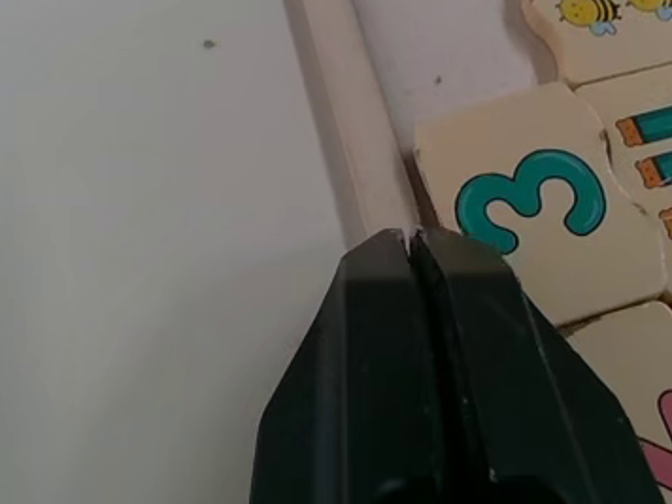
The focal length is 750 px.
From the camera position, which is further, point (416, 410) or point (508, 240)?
point (508, 240)

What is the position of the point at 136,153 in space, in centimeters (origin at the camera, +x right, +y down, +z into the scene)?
(-3.2, -1.6, 11.8)

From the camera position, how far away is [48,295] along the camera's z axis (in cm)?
11.0

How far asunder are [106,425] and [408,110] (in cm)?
6.4

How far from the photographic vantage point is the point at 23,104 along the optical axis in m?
0.123

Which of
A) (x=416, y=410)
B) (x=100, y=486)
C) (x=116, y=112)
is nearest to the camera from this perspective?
(x=416, y=410)

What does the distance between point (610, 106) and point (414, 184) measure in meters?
0.032

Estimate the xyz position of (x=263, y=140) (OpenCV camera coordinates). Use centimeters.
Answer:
(-1.2, -1.8, 11.7)

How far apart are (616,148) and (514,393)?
57 mm

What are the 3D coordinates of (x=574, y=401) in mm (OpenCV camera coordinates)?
(21, 13, 69)

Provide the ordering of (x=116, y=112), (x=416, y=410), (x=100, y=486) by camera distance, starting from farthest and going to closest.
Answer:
(x=116, y=112) > (x=100, y=486) > (x=416, y=410)

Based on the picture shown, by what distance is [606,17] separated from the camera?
0.118 metres

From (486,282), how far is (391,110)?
0.043m

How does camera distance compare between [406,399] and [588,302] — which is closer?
[406,399]

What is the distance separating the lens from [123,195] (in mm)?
115

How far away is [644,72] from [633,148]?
1.4 cm

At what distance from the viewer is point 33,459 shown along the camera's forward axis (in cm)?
10.2

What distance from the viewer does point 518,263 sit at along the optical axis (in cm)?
10.4

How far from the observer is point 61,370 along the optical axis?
10.6 centimetres

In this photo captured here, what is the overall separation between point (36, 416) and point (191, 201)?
0.121 ft

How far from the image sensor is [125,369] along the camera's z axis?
0.106 metres

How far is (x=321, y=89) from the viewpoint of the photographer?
0.120 m
